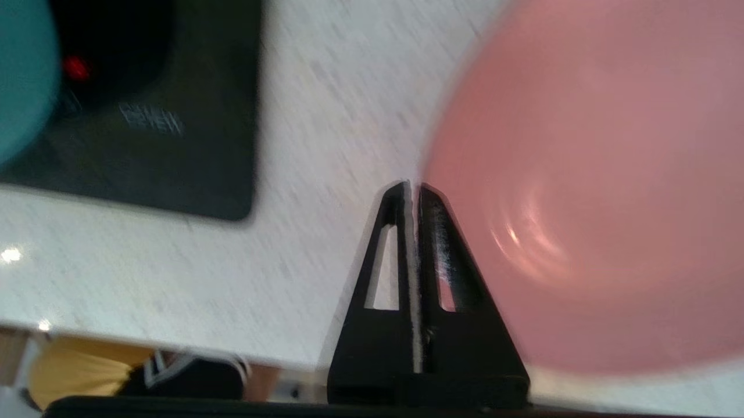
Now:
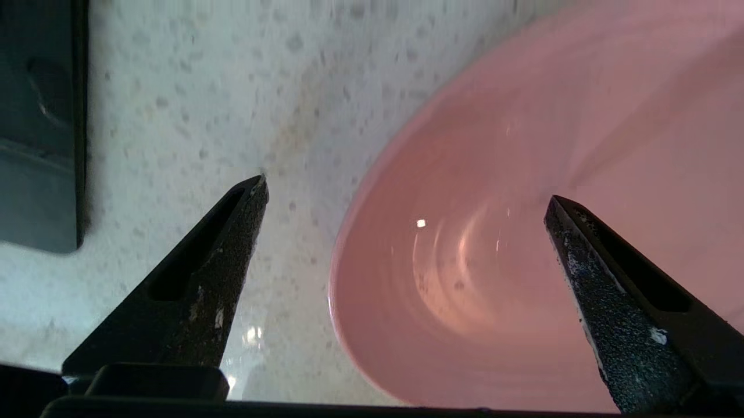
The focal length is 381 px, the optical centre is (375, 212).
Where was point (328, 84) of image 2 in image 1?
[460, 27]
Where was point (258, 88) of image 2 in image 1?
[400, 43]
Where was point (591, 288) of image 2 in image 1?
on the gripper
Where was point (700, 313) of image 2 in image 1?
on the gripper
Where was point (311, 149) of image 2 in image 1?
[448, 93]
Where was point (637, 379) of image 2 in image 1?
on the gripper
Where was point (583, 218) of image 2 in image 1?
on the gripper
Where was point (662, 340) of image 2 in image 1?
on the gripper
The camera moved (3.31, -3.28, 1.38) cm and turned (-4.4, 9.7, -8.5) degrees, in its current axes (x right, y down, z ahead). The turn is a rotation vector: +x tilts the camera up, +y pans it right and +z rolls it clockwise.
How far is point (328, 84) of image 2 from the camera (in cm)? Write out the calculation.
Match in image 1: (460, 27)
Lens distortion: small
Without the rotation = (460, 27) rotated by (4.4, -9.7, 8.5) degrees = (425, 6)
Disparity in x = 425 − 328 = 97 px
Pixels from centre = 425 − 375 = 50 px
Depth = (focal length × move right − pixels from centre × move ahead) ÷ disparity = (381 × 3.31 − 50 × 1.38) ÷ 97 = (1261.11 − 69) ÷ 97 = 1192.11 ÷ 97 = 12.3 cm
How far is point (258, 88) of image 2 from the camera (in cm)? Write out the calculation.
Match in image 1: (400, 43)
Lens distortion: small
Without the rotation = (400, 43) rotated by (4.4, -9.7, 8.5) degrees = (363, 8)
Disparity in x = 363 − 258 = 105 px
Pixels from centre = 363 − 375 = -12 px
Depth = (focal length × move right − pixels from centre × move ahead) ÷ disparity = (381 × 3.31 − (-12) × 1.38) ÷ 105 = (1261.11 − (-16.56)) ÷ 105 = 1277.67 ÷ 105 = 12.2 cm
